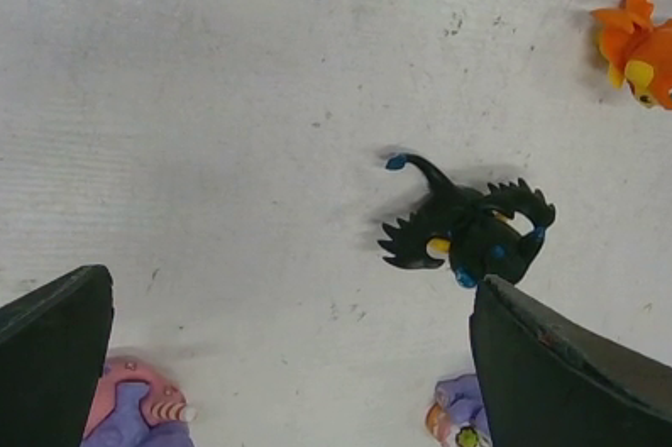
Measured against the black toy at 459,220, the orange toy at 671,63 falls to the right in the image.
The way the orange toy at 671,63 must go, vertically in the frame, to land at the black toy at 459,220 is down.
